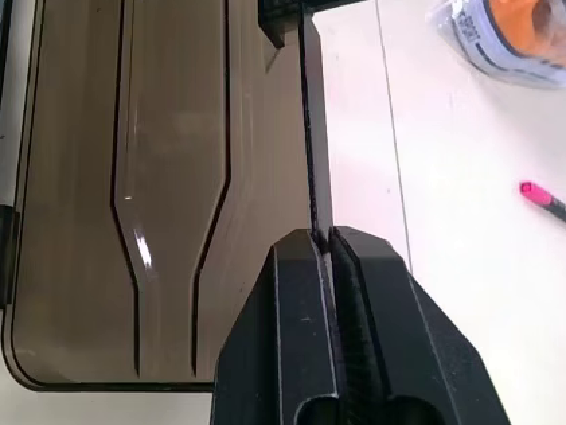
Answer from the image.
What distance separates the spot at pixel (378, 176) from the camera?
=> I'd estimate 30.6 centimetres.
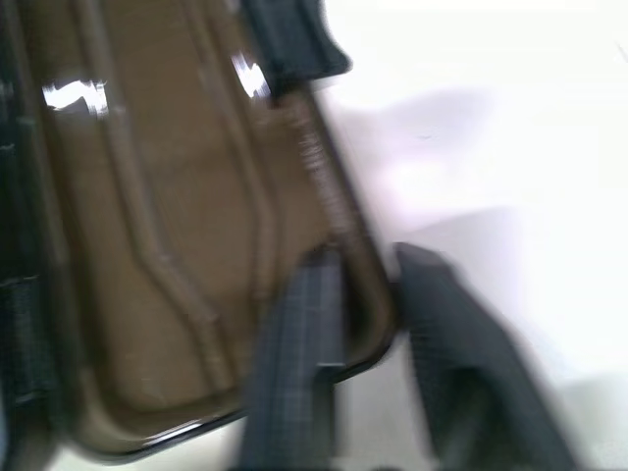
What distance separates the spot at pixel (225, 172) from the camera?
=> I'd estimate 10.5 centimetres.
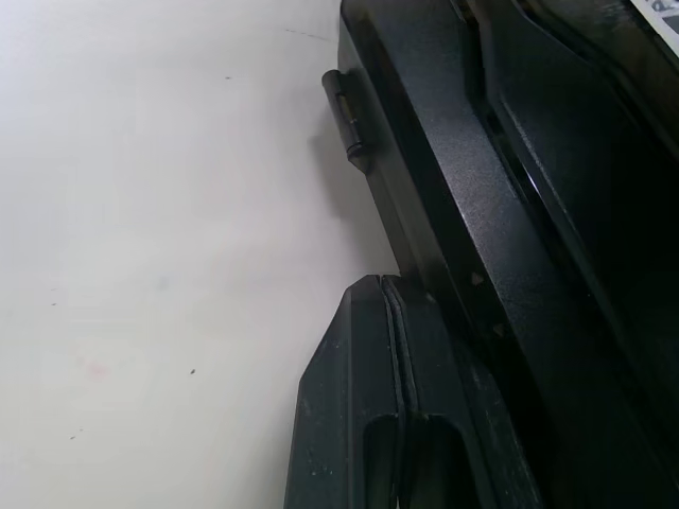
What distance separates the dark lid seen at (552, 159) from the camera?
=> I'd estimate 7.9 centimetres.
